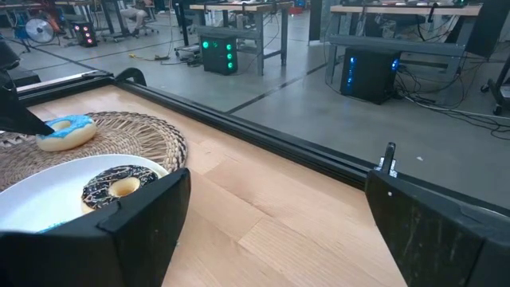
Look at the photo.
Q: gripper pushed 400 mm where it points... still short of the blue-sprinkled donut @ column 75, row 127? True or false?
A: false
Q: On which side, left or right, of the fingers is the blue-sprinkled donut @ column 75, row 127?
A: Looks like left.
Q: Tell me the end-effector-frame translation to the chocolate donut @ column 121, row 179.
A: Move the gripper 163 mm to the left, 87 mm down and 167 mm forward.
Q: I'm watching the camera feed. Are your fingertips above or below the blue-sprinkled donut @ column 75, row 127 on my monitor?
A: The fingertips appear below the blue-sprinkled donut @ column 75, row 127 in the picture.
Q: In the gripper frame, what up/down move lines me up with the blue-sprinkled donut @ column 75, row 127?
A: It's 68 mm down in the gripper's frame.
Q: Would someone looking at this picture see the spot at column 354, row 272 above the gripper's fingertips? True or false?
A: False.
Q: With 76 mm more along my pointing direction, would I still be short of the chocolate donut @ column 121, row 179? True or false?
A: true
